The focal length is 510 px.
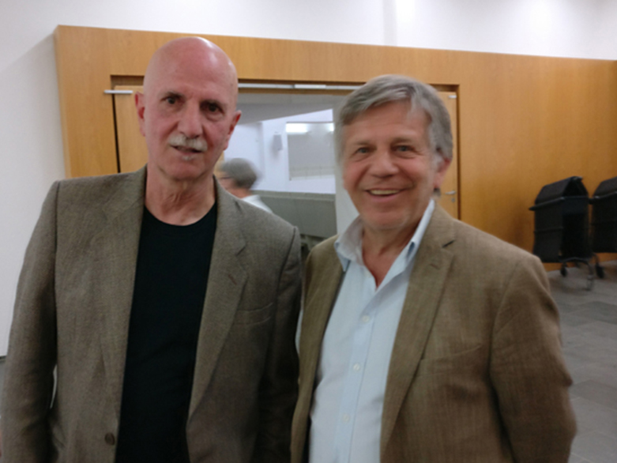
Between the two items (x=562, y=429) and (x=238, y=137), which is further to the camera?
(x=238, y=137)

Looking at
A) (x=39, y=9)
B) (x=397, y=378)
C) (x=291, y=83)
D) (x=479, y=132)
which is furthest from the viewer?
(x=479, y=132)

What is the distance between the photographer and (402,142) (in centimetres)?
124

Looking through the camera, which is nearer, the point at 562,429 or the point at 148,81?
the point at 562,429

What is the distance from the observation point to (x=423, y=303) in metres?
1.16

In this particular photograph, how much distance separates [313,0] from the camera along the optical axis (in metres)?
5.96

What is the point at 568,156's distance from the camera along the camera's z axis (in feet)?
24.3

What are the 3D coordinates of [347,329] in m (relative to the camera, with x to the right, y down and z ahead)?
(0.10, 0.25, 1.29)

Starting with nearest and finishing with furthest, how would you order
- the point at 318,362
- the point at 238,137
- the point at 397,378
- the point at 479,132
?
1. the point at 397,378
2. the point at 318,362
3. the point at 479,132
4. the point at 238,137

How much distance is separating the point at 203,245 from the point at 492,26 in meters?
7.15

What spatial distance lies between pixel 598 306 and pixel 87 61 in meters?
5.76

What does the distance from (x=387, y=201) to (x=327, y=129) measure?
44.4 ft

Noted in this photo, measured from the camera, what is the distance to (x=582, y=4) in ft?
26.4

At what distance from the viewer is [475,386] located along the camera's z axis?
3.62 feet

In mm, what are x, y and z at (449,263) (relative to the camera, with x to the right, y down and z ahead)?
(326, 74, 1183)

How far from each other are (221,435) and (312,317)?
15.1 inches

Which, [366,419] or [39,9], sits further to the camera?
[39,9]

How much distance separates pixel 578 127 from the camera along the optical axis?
744 cm

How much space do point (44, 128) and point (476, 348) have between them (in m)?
4.69

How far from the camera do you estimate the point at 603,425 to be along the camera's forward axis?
3.14 metres

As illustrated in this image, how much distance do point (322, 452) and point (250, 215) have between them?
66 cm

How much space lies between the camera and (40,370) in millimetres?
1288

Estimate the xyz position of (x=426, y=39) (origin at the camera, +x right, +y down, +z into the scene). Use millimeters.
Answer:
(1557, -2544, 6746)
